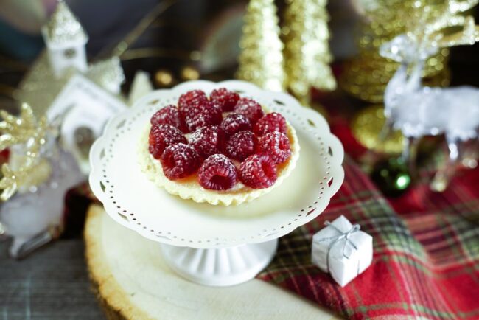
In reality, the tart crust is 79 mm wide.
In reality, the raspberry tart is 91 mm wide.
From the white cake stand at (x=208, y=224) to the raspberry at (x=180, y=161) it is 39 mm.
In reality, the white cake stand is 143 mm wide.
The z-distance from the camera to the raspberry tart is 462 mm.
